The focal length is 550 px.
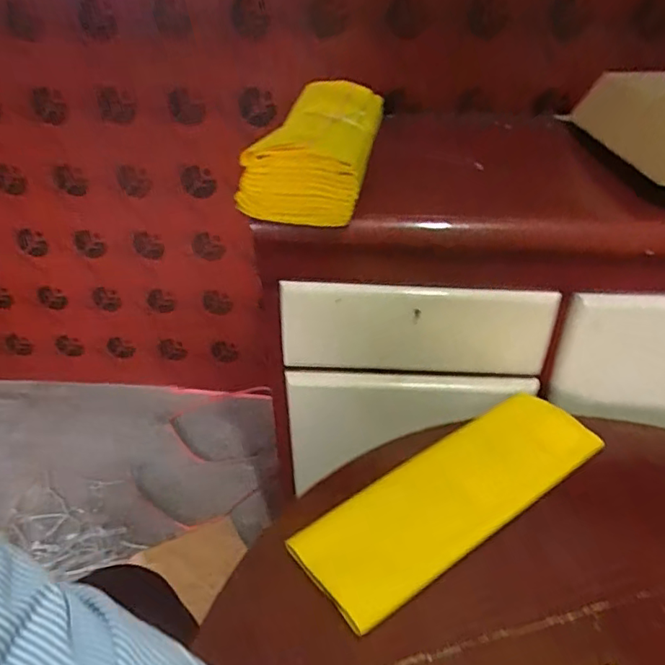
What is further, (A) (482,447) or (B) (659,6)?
(B) (659,6)

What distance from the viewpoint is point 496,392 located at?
2.413 ft

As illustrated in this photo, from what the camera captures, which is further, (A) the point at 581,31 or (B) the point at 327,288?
(A) the point at 581,31

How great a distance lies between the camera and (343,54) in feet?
3.38

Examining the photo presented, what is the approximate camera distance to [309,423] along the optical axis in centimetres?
79.6

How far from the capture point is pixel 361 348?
72.3cm

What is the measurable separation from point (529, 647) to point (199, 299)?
42.04 inches

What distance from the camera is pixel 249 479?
123.7cm

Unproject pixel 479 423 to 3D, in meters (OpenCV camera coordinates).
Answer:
(0.175, 0.108, 0.648)

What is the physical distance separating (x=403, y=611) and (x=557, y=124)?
2.681 feet

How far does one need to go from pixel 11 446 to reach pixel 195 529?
1.817 ft

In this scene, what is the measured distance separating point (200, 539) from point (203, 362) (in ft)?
1.61

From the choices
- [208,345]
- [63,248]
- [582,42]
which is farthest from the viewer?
[208,345]

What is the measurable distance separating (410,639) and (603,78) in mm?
878

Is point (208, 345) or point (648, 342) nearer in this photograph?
point (648, 342)

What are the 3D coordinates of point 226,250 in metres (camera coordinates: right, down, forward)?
(-0.251, -0.193, 1.286)

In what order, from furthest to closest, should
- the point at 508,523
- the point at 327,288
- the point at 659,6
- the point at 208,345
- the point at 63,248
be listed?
the point at 208,345 → the point at 63,248 → the point at 659,6 → the point at 327,288 → the point at 508,523

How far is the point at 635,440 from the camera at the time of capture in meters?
0.66

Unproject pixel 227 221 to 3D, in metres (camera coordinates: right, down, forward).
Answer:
(-0.238, -0.253, 1.240)

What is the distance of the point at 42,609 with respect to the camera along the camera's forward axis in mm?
289

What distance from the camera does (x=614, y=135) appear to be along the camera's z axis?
859 millimetres

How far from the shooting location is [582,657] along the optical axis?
1.433ft

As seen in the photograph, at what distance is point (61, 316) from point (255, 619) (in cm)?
116.2
